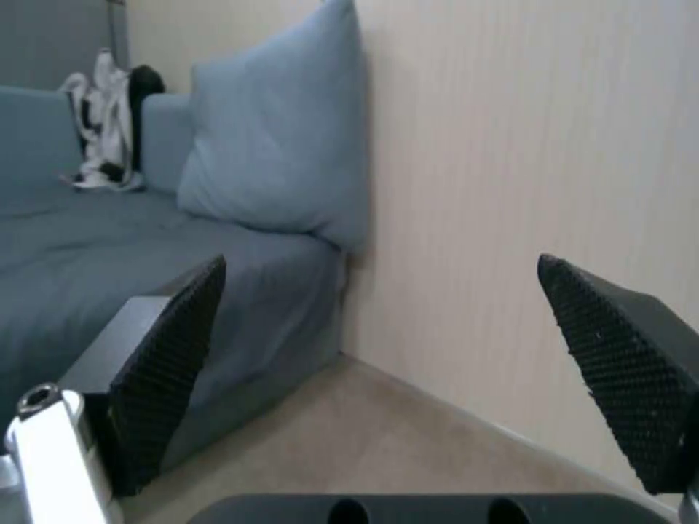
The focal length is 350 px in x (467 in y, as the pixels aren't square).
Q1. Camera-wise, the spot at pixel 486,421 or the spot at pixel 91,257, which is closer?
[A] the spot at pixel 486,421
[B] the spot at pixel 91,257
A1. [B]

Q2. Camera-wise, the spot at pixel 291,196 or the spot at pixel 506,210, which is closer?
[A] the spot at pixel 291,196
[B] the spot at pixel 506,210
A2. [B]

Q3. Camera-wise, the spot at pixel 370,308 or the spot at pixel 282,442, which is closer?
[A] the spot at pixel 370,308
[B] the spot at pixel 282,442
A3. [B]

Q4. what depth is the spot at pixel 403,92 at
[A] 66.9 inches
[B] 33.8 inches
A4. [B]

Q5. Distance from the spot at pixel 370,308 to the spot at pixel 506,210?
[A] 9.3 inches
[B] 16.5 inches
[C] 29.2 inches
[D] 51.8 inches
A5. [B]

